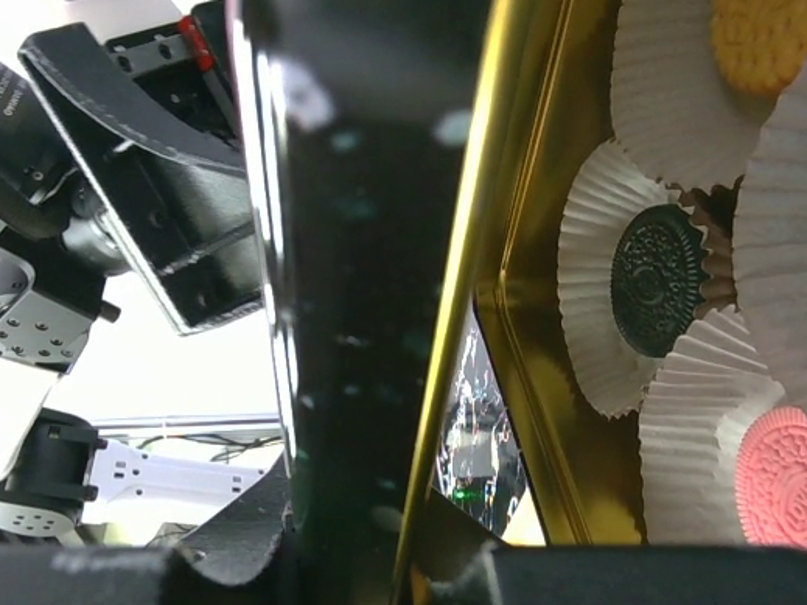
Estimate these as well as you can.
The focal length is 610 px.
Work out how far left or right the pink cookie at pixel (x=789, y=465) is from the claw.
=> Roughly 0.101 m right for the pink cookie at pixel (x=789, y=465).
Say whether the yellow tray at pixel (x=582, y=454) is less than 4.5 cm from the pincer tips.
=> no
